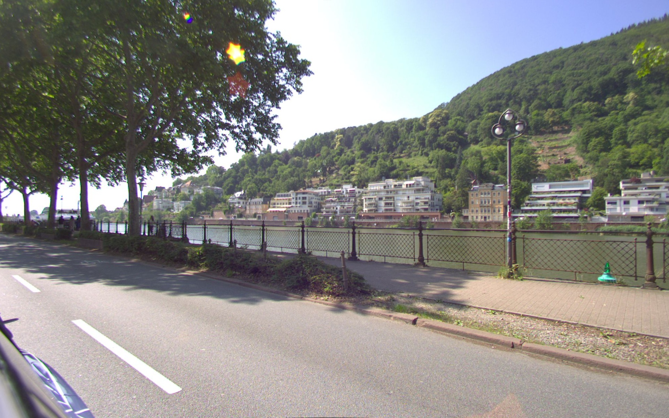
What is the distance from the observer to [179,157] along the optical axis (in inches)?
1153

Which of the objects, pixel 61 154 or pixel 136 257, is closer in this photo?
pixel 136 257

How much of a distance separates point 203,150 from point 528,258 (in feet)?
86.8

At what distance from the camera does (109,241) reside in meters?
16.3

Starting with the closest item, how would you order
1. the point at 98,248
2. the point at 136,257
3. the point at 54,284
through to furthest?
1. the point at 54,284
2. the point at 136,257
3. the point at 98,248

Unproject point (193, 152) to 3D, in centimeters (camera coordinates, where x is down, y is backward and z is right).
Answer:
(-447, -2893, -1129)

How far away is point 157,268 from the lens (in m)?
11.2

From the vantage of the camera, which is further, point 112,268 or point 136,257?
point 136,257

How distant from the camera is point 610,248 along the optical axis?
7262mm

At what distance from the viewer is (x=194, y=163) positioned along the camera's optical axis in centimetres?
2971

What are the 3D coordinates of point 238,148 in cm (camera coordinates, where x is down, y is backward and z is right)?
(-403, -2421, -635)

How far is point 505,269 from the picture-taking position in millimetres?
8268

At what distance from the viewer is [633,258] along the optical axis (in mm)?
7100

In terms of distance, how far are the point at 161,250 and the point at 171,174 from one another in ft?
74.5

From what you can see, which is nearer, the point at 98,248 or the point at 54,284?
the point at 54,284

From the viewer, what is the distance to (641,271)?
7.01 m

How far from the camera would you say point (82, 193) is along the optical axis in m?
26.5

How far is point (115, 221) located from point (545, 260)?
34881 millimetres

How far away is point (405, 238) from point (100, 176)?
52.4m

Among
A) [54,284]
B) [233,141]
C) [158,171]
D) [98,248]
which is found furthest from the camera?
[158,171]

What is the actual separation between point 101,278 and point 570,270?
36.6 ft

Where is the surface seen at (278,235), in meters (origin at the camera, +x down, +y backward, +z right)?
(1.14, -14.47, -2.12)

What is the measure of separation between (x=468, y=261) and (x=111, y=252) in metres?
14.9
